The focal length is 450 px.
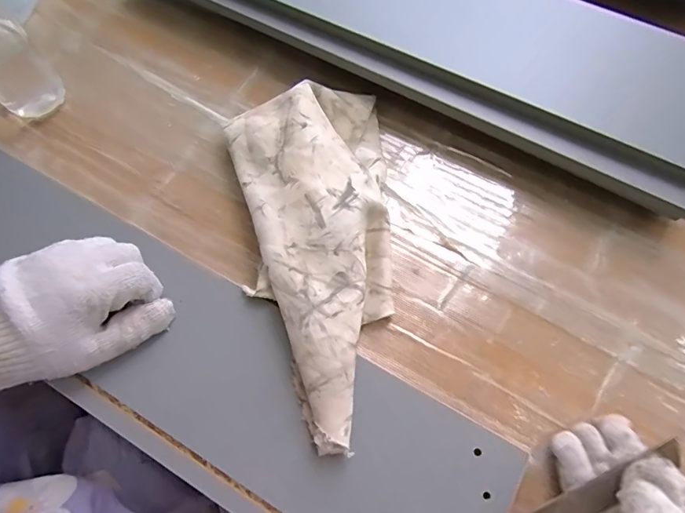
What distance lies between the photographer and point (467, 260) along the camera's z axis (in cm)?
36.3

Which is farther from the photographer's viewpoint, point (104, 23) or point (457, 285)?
point (104, 23)

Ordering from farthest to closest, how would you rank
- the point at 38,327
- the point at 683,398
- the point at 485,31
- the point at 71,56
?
1. the point at 485,31
2. the point at 71,56
3. the point at 683,398
4. the point at 38,327

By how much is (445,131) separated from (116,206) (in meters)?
0.299

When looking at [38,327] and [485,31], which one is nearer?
[38,327]

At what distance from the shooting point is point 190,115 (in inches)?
15.86

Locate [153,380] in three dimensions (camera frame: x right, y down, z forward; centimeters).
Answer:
(-14.3, 9.4, 32.8)

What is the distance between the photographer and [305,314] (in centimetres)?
30.2

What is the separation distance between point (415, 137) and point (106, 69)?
11.92 inches

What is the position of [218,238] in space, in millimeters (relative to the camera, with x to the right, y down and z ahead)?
(-102, -15, 361)

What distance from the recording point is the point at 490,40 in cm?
65.2

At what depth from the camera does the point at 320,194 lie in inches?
13.20

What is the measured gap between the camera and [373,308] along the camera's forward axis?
1.101 ft

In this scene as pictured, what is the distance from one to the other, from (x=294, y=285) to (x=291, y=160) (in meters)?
0.105

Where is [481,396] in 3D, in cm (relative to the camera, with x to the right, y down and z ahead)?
(9.9, 10.0, 32.5)

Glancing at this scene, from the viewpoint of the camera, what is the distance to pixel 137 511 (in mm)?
337

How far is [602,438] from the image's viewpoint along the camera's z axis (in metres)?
0.302

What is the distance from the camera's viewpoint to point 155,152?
39.1 cm

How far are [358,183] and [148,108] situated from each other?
219 millimetres

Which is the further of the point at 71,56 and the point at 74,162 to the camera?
the point at 71,56

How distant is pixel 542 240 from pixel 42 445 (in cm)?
46.9

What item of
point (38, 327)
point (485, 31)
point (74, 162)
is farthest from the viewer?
point (485, 31)
